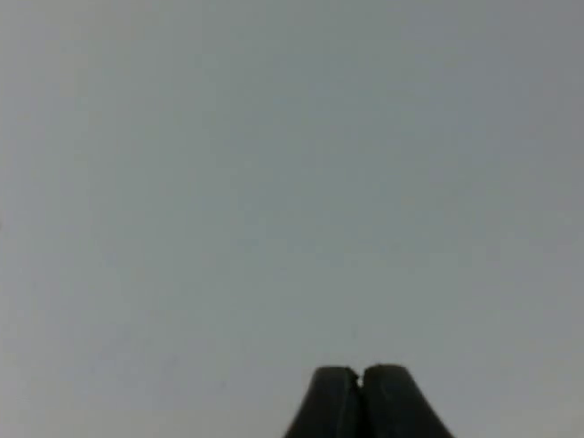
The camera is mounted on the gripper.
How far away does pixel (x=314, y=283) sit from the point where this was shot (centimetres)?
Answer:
59.0 centimetres
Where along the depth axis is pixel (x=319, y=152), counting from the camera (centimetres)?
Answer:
53.3 centimetres
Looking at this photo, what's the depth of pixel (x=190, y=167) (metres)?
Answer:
0.534 metres
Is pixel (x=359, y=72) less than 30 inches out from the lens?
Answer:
yes
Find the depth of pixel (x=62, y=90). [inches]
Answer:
19.8 inches
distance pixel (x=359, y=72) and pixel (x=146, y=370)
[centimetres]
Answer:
27.7 centimetres
